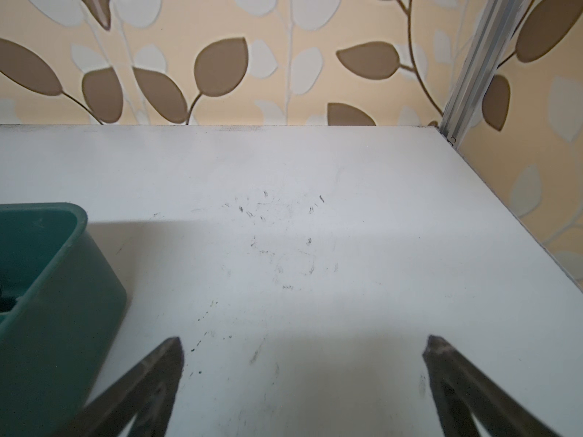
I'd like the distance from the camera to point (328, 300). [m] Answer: Approximately 0.210m.
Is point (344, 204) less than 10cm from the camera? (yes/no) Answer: No.
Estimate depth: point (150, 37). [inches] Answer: Approximately 15.5in.
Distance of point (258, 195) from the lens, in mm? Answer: Approximately 309mm.
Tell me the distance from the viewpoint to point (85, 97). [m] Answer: Approximately 0.458m.
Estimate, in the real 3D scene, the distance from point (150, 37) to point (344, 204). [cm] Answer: Approximately 39.8cm.
